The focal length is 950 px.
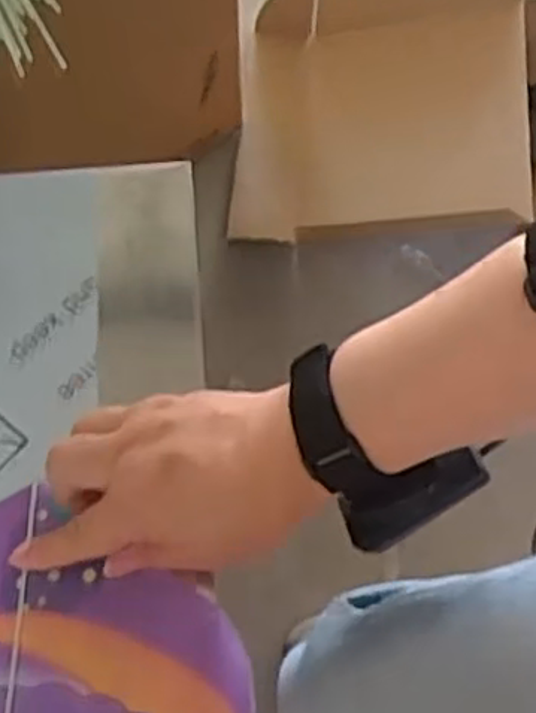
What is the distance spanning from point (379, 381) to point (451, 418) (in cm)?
3.3

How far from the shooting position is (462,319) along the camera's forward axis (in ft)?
1.248

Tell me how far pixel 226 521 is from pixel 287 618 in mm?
505

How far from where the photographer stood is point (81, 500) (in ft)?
1.548

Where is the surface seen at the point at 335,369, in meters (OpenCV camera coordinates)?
(0.029, 0.004, 0.415)

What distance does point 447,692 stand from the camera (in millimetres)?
389

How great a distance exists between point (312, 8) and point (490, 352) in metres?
0.873

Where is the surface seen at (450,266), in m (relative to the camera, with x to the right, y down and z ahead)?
(0.204, -0.104, 1.068)

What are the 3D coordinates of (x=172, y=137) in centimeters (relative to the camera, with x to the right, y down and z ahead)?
(-9.5, -22.0, 93.1)

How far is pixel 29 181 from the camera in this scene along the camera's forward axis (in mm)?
569

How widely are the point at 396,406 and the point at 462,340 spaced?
0.136 feet

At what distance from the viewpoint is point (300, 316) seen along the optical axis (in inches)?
43.55

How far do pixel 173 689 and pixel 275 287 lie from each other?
26.62 inches

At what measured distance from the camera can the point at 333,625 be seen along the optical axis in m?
0.455

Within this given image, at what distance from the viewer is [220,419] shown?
44.0cm

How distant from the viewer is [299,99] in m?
1.188

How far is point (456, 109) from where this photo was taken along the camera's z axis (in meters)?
1.163
